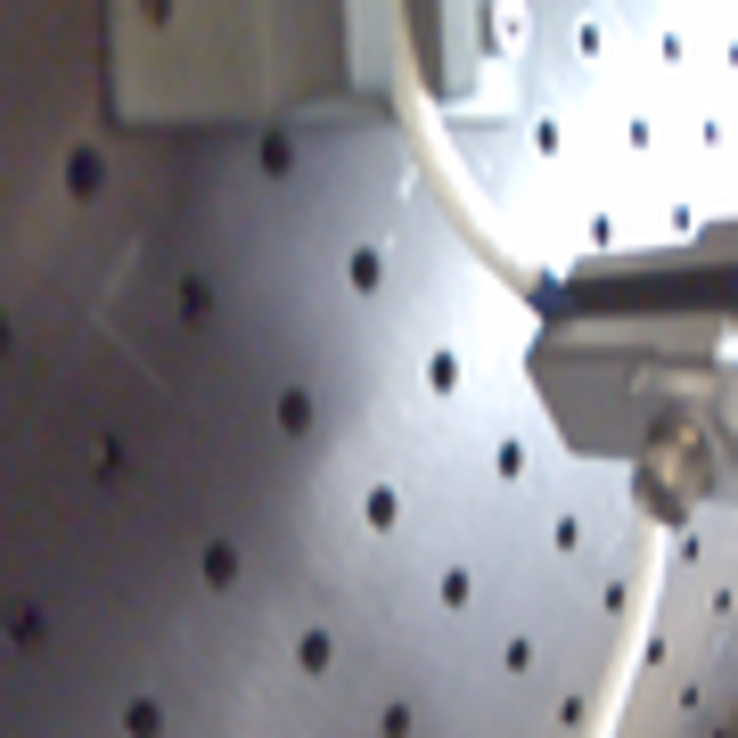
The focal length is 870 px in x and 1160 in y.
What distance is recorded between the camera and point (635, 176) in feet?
0.682

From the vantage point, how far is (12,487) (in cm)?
12.6

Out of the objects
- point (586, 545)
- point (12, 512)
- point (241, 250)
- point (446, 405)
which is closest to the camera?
point (12, 512)

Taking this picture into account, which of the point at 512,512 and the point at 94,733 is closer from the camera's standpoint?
the point at 94,733

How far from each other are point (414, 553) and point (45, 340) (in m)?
0.081

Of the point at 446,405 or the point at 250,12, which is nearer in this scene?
the point at 250,12

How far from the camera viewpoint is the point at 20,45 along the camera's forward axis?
12.3 cm

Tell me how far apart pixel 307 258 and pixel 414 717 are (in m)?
0.076

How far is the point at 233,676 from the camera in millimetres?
150

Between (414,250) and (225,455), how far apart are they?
0.049 meters

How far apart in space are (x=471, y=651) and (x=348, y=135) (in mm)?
87

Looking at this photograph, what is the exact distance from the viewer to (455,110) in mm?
165

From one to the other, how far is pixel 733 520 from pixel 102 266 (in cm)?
19.6

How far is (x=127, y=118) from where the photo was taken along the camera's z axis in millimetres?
129

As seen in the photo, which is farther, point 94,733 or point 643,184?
point 643,184

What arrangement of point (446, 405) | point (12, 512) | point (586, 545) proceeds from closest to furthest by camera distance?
1. point (12, 512)
2. point (446, 405)
3. point (586, 545)

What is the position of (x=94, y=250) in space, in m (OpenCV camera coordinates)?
(-0.044, -0.014, 0.132)

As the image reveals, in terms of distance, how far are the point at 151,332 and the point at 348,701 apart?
6.8 centimetres

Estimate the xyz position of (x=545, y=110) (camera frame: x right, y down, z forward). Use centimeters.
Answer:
(4.0, -4.4, 18.8)

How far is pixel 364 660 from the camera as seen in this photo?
0.167 metres

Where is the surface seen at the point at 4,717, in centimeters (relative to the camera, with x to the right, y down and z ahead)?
(-5.9, 4.2, 12.6)

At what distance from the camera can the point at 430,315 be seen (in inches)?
6.75

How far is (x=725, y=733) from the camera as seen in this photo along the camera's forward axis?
0.829 ft
